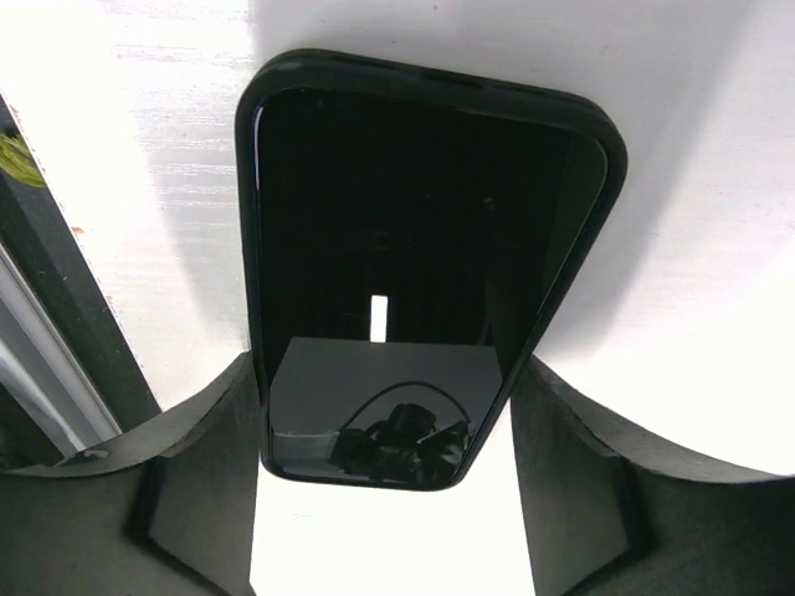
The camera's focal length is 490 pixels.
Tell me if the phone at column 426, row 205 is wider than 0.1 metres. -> no
